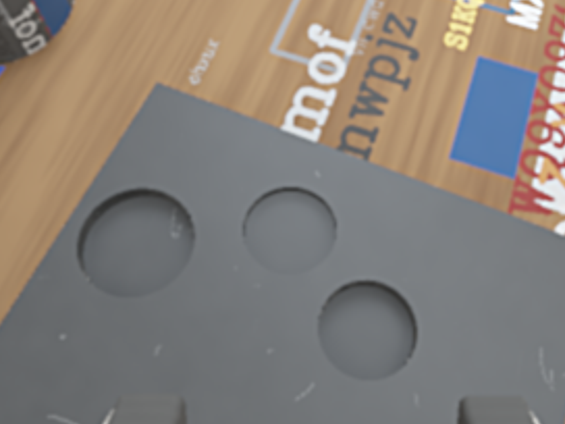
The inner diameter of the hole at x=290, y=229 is 34 mm.
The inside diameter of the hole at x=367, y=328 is 34 mm.
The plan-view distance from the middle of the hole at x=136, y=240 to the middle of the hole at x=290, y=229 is 55 mm.
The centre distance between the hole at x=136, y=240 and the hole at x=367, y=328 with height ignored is 87 mm.
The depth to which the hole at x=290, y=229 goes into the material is 4 mm.
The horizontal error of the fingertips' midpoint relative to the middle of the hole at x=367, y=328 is 44 mm.
